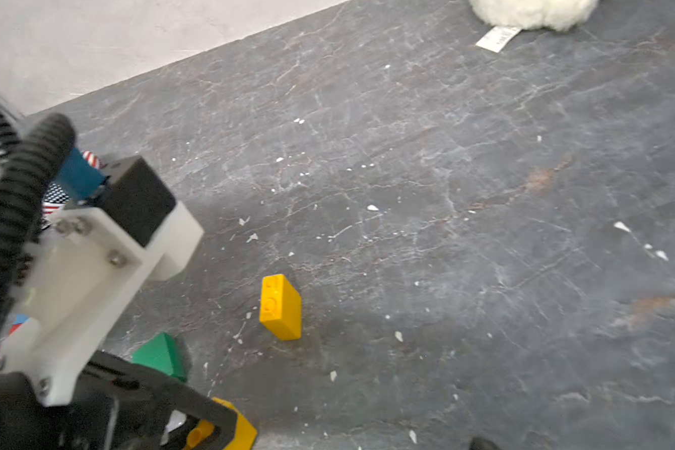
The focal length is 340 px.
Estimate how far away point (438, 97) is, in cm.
32.3
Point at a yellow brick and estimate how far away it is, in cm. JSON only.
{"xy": [278, 295], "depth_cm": 22.8}
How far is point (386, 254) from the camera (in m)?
0.262
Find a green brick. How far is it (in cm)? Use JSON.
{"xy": [157, 354], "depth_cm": 26.5}
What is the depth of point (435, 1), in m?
0.400
